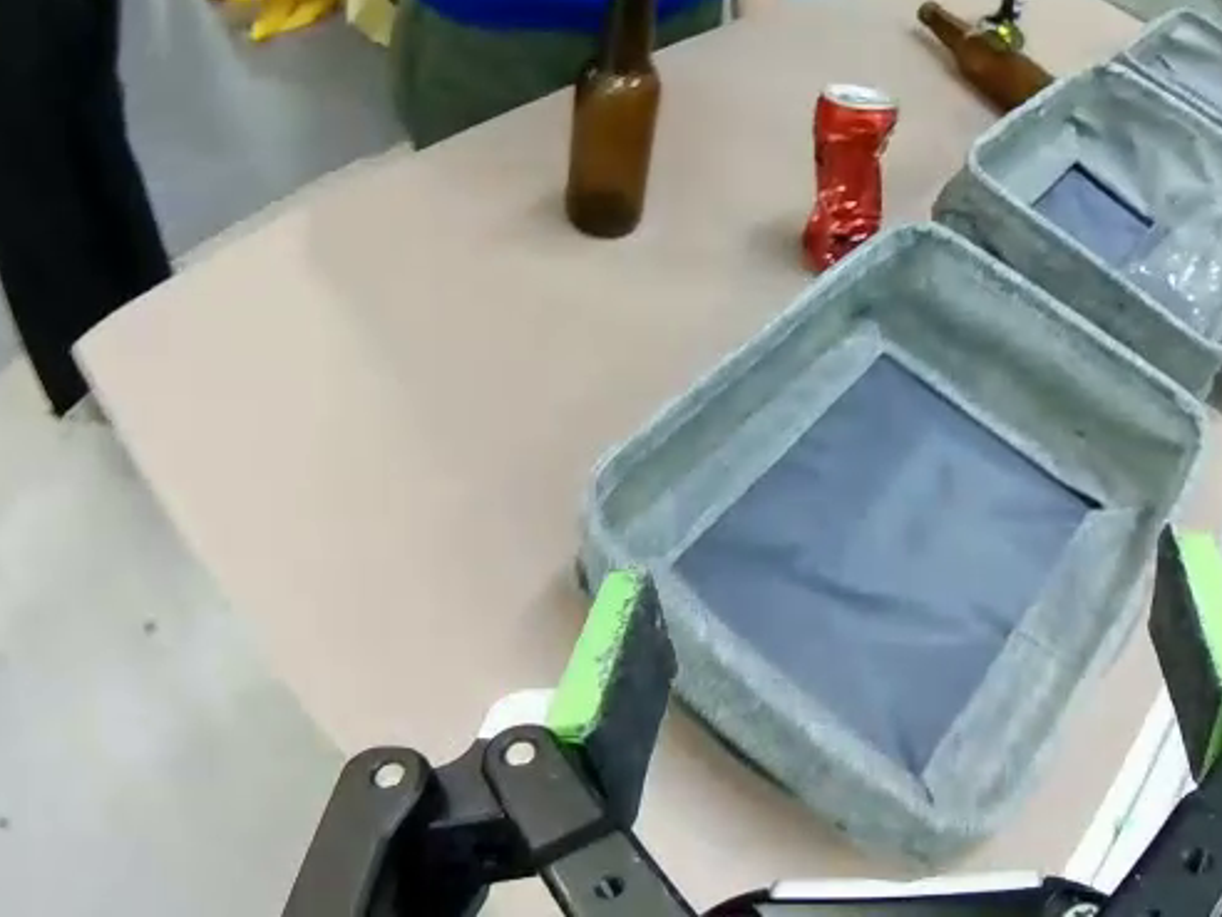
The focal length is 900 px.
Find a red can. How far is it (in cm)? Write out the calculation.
Pixel: (848, 175)
Opposite edges: (816, 175), (880, 181)
Size in the image = √((880 − 816)² + (181 − 175)²) = 64 px
Real size ≈ 4.1 cm
Distance = focal length × real size ÷ size in the image = 900 × 4.1 ÷ 64 = 57.7 cm
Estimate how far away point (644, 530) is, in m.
0.425
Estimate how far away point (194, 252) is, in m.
1.637
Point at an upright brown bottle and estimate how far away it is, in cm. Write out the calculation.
Pixel: (617, 98)
Opposite edges: (577, 86), (659, 96)
Size in the image = √((659 − 577)² + (96 − 86)²) = 83 px
Real size ≈ 5.0 cm
Distance = focal length × real size ÷ size in the image = 900 × 5.0 ÷ 83 = 54.2 cm
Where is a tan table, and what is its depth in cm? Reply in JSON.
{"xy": [326, 371], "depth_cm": 47.6}
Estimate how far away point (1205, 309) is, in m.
0.621
